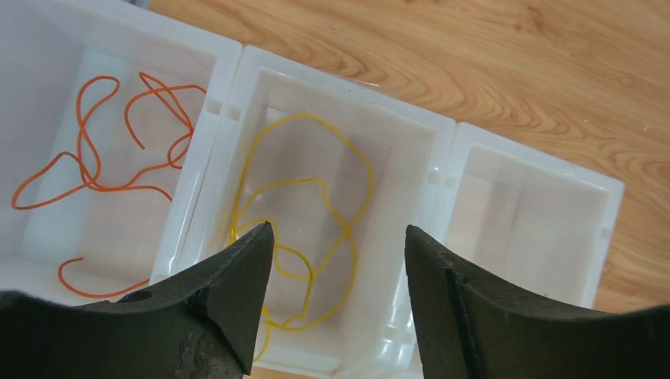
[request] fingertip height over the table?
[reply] approx. 10.9 cm
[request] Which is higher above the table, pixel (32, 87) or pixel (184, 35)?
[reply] pixel (184, 35)
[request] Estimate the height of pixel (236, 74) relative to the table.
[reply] approx. 8.0 cm
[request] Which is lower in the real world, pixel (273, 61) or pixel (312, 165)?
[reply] pixel (312, 165)
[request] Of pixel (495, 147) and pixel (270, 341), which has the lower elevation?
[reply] pixel (270, 341)
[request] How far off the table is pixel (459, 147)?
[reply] approx. 8.0 cm
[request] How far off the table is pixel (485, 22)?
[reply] approx. 0.0 cm
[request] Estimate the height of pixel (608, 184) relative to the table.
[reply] approx. 7.9 cm
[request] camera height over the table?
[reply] approx. 25.6 cm
